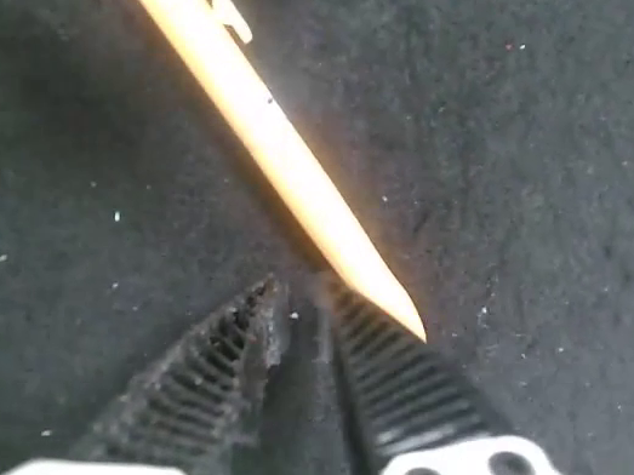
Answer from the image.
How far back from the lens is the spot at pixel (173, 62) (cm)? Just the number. 11.9
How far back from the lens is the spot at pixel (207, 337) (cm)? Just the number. 10.9
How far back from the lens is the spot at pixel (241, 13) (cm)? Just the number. 12.1
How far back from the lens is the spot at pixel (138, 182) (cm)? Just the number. 12.3
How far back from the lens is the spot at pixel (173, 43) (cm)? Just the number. 11.4
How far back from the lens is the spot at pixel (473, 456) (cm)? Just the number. 8.0
